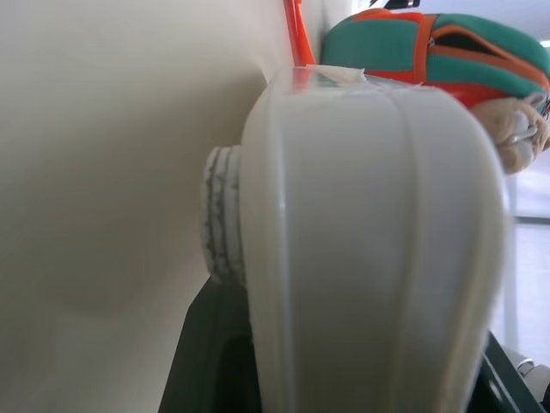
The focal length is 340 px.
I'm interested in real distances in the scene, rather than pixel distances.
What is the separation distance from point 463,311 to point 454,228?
0.014m

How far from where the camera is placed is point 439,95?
61 mm

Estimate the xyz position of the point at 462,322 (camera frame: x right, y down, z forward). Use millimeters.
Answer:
(30, 19, 54)

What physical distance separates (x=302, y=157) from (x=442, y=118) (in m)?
0.025

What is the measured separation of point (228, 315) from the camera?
0.207 ft

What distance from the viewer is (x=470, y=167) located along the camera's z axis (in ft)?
0.176

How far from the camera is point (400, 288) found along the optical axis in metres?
0.054

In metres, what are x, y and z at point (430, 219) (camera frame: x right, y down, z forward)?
(0.024, 0.002, 0.052)

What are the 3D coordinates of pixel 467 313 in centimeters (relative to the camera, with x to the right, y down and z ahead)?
(3.1, 1.7, 5.4)

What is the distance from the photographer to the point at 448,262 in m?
0.053

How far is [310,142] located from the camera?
0.054 metres

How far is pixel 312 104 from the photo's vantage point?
2.28 inches

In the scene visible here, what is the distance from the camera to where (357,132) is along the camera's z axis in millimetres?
55

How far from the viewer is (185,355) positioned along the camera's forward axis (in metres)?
0.059
